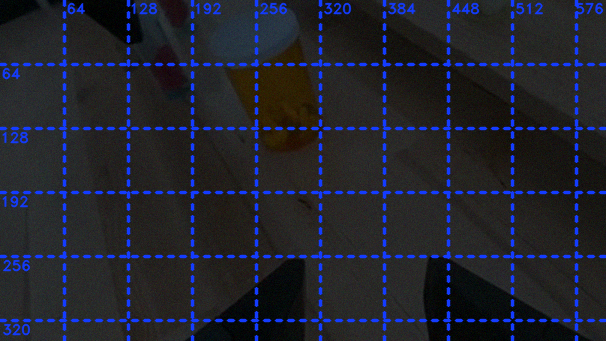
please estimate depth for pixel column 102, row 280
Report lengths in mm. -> 250 millimeters
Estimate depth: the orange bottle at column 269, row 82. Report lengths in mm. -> 249 millimeters
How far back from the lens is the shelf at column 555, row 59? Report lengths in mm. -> 201 millimeters
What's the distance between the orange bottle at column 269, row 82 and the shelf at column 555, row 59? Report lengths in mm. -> 131 millimeters
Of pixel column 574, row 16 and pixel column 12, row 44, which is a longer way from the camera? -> Pixel column 12, row 44
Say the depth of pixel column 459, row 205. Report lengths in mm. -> 220 millimeters
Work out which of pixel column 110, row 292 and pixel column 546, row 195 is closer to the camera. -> Pixel column 546, row 195
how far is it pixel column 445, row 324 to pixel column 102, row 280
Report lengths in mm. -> 210 millimeters
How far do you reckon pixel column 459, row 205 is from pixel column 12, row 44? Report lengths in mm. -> 543 millimeters
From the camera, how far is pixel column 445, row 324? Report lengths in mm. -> 87 millimeters
